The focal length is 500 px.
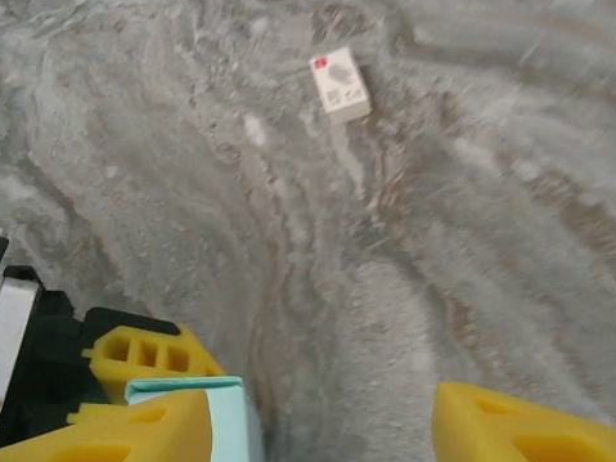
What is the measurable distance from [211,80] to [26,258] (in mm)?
192

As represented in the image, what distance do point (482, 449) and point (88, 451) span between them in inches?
2.20

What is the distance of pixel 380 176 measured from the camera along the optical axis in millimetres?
327

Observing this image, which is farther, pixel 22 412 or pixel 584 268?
pixel 584 268

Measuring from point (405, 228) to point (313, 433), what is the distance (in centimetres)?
12.8

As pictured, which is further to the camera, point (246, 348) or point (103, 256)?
point (103, 256)

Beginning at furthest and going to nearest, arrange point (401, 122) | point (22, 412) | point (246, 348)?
point (401, 122)
point (246, 348)
point (22, 412)

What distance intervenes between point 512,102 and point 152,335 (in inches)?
10.52

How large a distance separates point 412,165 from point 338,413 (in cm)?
16.0

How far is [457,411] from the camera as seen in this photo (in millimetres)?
80

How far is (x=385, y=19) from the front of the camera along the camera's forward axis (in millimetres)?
392

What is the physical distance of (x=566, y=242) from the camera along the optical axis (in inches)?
11.04

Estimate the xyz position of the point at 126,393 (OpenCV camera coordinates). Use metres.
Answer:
(-0.068, 0.061, 0.190)

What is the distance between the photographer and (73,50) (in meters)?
0.460

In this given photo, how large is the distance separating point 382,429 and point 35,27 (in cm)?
49.0

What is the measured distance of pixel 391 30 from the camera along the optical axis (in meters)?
0.385

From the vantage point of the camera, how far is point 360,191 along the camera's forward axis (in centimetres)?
32.5

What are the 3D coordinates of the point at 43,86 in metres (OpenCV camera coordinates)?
(-0.236, -0.129, 0.446)

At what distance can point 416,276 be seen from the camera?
0.291m

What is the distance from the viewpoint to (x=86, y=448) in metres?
0.073

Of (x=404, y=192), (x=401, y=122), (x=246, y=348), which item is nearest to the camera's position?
(x=246, y=348)

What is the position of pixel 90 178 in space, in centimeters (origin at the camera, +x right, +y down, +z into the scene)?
(-16.5, -4.0, 38.2)

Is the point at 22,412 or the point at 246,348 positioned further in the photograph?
the point at 246,348
